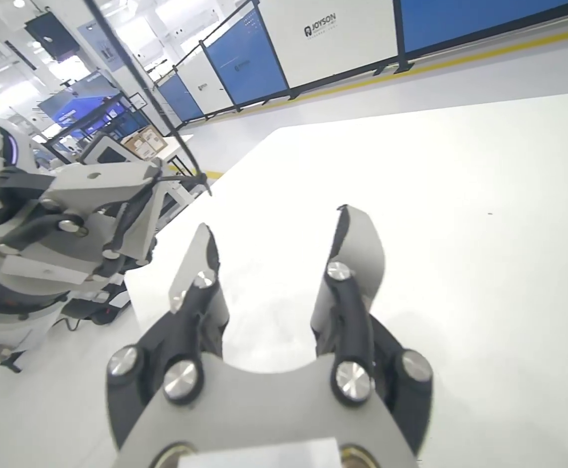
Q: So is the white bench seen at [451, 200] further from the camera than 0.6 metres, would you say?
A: nope
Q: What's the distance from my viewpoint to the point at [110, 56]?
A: The point at [110, 56] lies at roughly 3.53 metres from the camera.
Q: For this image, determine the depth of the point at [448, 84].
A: Seen from the camera, the point at [448, 84] lies at a depth of 1.54 metres.
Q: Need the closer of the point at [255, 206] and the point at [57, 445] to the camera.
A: Between the point at [255, 206] and the point at [57, 445], the one that comes first in depth is the point at [255, 206].
